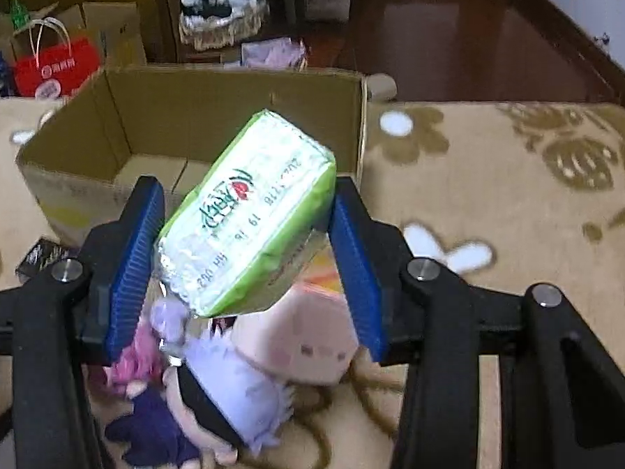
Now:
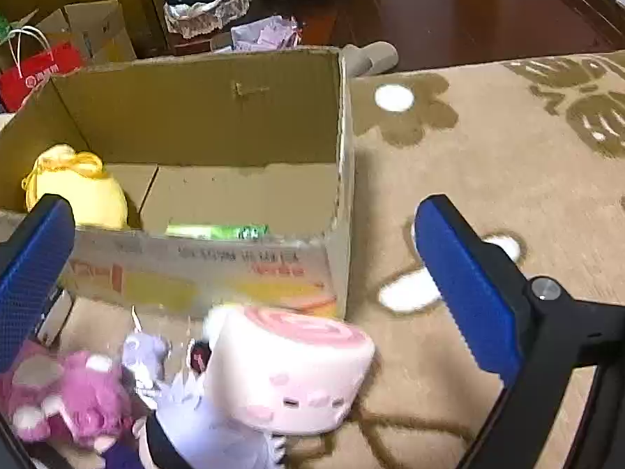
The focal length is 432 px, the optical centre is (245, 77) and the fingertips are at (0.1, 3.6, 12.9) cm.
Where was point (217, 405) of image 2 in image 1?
[242, 354]
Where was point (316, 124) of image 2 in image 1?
[339, 138]
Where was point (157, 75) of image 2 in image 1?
[203, 80]
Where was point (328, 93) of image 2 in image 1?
[351, 113]
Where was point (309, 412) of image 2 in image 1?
[318, 362]
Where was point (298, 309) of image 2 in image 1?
[310, 280]
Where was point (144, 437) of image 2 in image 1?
[175, 381]
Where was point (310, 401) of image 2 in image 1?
[321, 350]
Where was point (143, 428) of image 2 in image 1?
[174, 374]
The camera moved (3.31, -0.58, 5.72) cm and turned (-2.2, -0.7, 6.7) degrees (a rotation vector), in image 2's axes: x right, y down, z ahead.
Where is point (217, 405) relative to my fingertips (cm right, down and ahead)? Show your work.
In image 1: (242, 354)
Lens distortion: too large to triangulate
Depth by eye ≈ 16.2 cm
Right of the camera ≈ -1.3 cm
Down from the camera ≈ 15.7 cm
From the fingertips = (right, down, depth) - fingertips = (-1.3, 15.7, 16.2) - (0.1, 3.6, 12.9) = (-1.4, 12.1, 3.3) cm
Between the fingers? no
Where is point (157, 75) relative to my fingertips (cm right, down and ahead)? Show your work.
In image 1: (203, 80)
Lens distortion: small
With the camera's turn undone = (203, 80) rotated by (2.2, 0.7, -6.7) degrees = (208, 68)
Parallax in x = 208 - 157 = 51 px
Pixels from centre = 208 - 245 = -37 px
Depth = (focal length · move right - pixels from centre · move ahead) / parallax = (432 · 3.31 - (-37) · 5.72) / 51 = (1429.92 - (-211.64)) / 51 = 1641.56 / 51 = 32.2 cm
Right of the camera = (x - centre x) · depth / focal length = (157 - 245) · 32.2 / 432 = -6.6 cm
Down from the camera = (y - centre y) · depth / focal length = (75 - 77) · 32.2 / 432 = -0.1 cm
From the fingertips = (right, down, depth) - fingertips = (-6.6, -0.1, 32.2) - (0.1, 3.6, 12.9) = (-6.7, -3.7, 19.3) cm
Between the fingers? no
